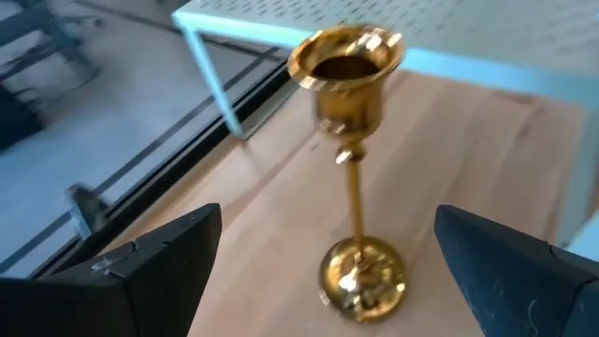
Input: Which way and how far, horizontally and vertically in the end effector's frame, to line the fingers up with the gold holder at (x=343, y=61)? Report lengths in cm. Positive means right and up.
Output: [0.4, 5.5]
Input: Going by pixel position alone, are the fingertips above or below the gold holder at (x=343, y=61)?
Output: below
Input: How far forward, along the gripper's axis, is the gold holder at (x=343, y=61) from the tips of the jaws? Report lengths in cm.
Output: 1.3
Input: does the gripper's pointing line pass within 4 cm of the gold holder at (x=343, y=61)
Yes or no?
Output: no
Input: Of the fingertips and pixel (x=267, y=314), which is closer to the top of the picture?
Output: the fingertips
